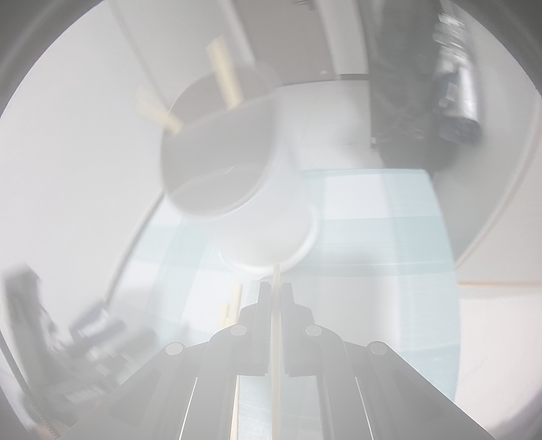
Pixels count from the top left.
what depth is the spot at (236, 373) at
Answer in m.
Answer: About 0.067 m from the camera.
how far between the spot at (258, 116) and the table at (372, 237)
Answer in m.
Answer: Just about 0.165 m.
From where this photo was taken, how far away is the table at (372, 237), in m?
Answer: That's 0.210 m.
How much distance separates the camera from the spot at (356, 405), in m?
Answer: Approximately 0.041 m.
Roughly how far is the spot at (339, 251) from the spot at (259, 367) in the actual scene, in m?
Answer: Close to 0.167 m.
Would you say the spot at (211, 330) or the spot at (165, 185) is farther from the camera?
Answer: The farther one is the spot at (211, 330).
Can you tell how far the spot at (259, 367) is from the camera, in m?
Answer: 0.065 m from the camera.
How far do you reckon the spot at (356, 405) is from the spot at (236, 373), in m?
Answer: My estimate is 0.046 m.
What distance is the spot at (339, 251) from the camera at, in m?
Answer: I'd say 0.213 m.
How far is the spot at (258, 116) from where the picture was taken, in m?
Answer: Roughly 0.141 m from the viewpoint.
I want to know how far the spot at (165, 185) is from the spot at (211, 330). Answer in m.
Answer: It's about 0.153 m.
